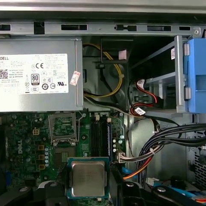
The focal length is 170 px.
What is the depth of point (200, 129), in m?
0.24
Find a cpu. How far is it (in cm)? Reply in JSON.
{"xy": [88, 177], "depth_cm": 15.2}
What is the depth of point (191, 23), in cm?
18.4
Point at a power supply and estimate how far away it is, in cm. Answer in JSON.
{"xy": [23, 75], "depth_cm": 18.2}
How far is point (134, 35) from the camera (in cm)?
18.2
